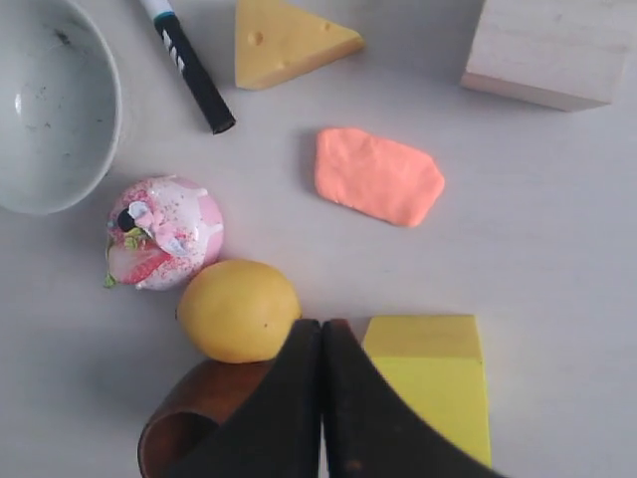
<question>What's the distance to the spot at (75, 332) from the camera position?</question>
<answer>About 0.366 metres.</answer>
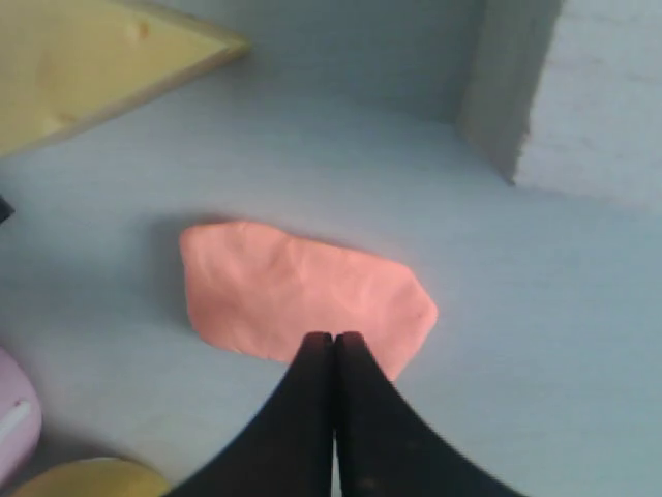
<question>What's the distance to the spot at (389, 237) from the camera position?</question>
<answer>About 0.150 metres.</answer>
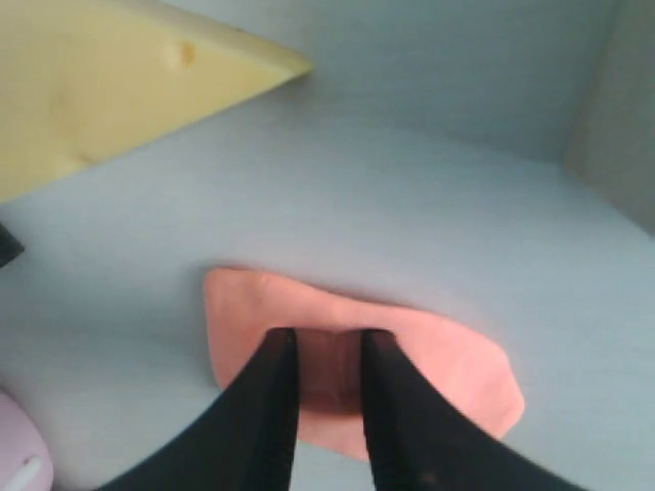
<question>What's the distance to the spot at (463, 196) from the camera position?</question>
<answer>About 0.116 metres.</answer>
